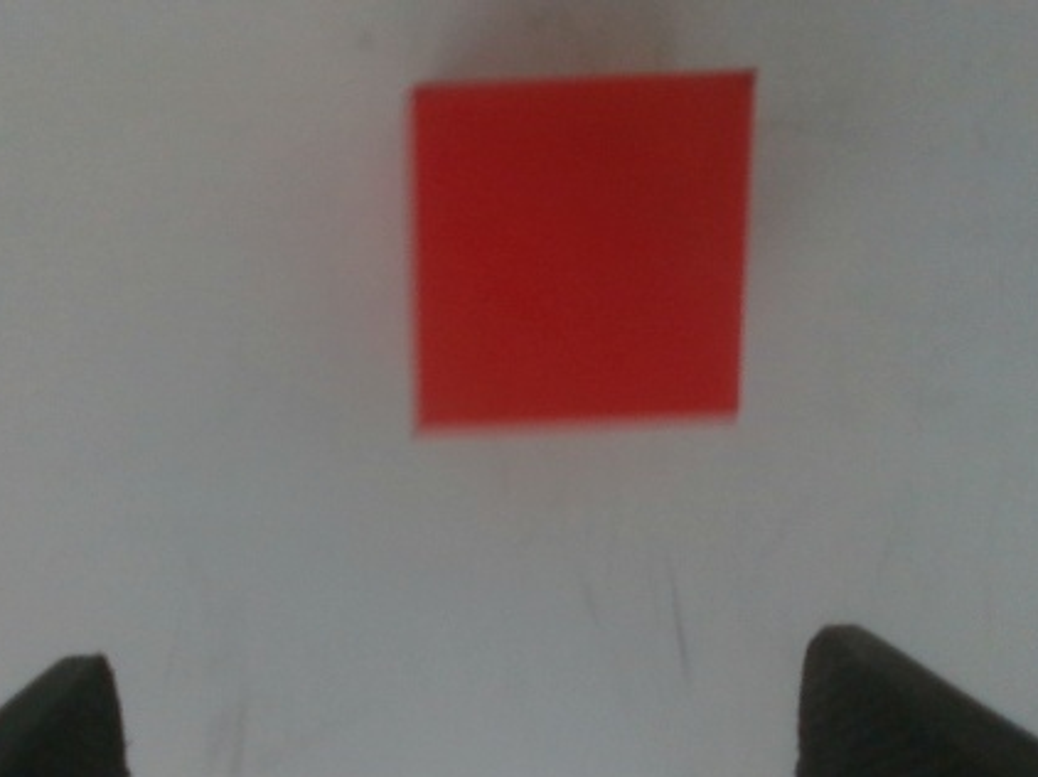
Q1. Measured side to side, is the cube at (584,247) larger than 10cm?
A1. nope

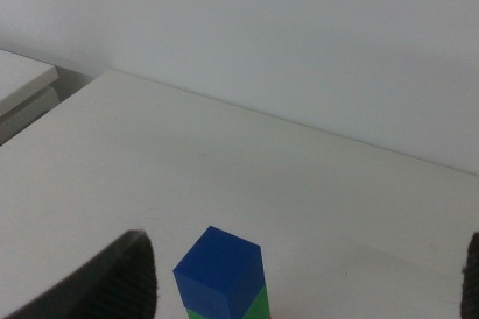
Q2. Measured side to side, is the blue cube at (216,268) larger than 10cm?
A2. nope

